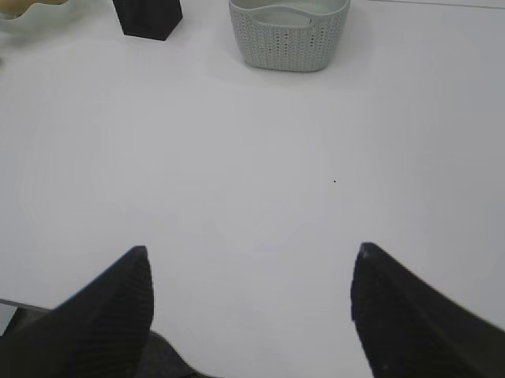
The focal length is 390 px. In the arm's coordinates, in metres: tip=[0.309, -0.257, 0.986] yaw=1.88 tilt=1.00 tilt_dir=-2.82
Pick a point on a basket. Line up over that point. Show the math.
Basket: at (289, 31)
Going straight down, the gripper lands at: (252, 358)
Gap right in the image ≈ 0.052 m
Gap up in the image ≈ 0.354 m
Image right, in the arm's axes = (cos(yaw), sin(yaw)) = (cos(1.88), sin(1.88)) = (-0.304, 0.953)
Image up, in the arm's axes = (-sin(yaw), cos(yaw)) = (-0.953, -0.304)
Move = gap right × image right + gap up × image up = 0.052 × (-0.304, 0.953) + 0.354 × (-0.953, -0.304) = (-0.353, -0.058) m
New position = tip + move = (0.309, -0.257) + (-0.353, -0.058) = (-0.044, -0.315) m
Length of the move = √((-0.353)² + (-0.058)²) = 0.358 m
Lined up already (within 0.02 m)? 0.358 ≥ 0.02, so no
